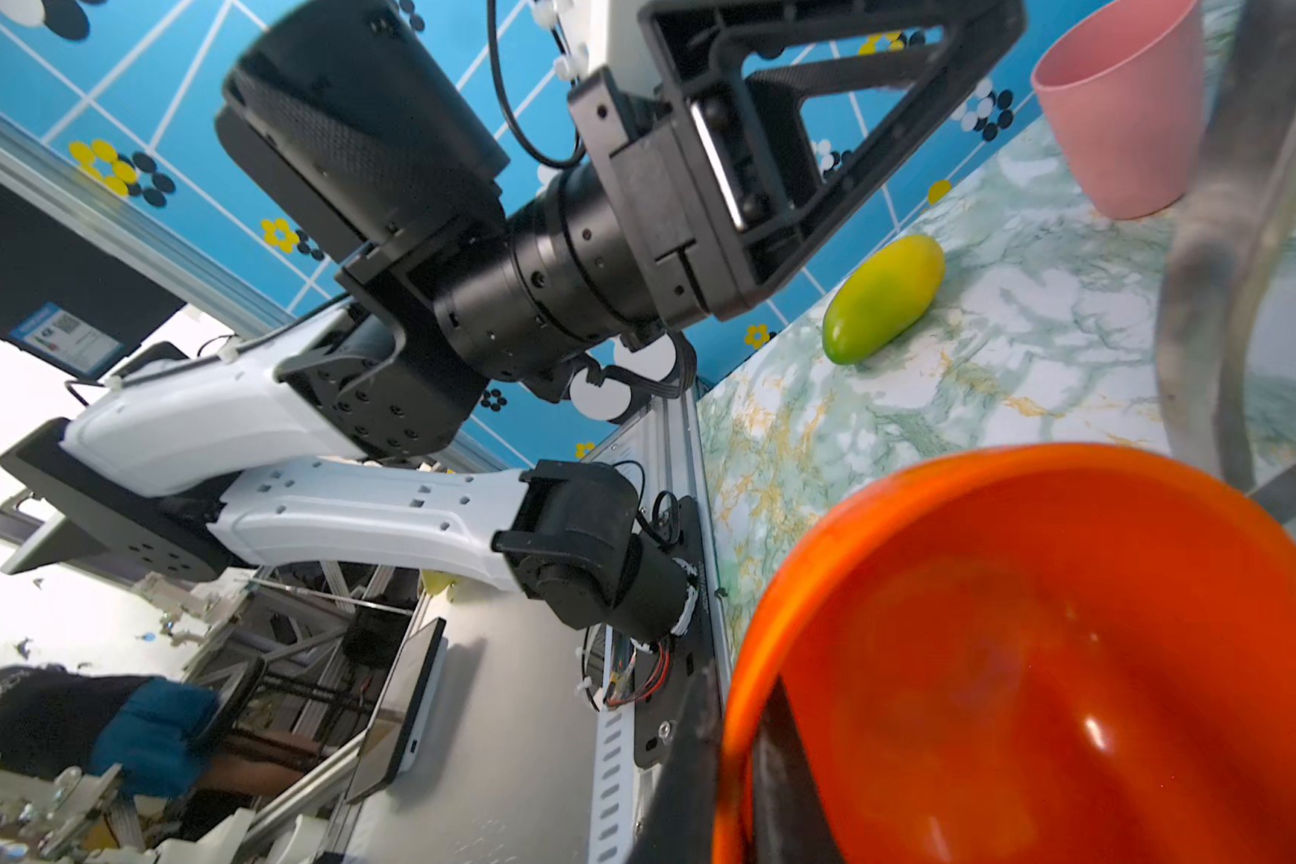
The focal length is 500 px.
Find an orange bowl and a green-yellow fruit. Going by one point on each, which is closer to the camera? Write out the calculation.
Orange bowl: pixel (1050, 637), depth ~ 11.5 cm
Green-yellow fruit: pixel (881, 301), depth ~ 39.7 cm
Depths: 11.5 < 39.7
Closer: orange bowl
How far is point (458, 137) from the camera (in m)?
0.174
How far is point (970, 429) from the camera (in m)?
0.326
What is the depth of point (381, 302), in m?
0.197
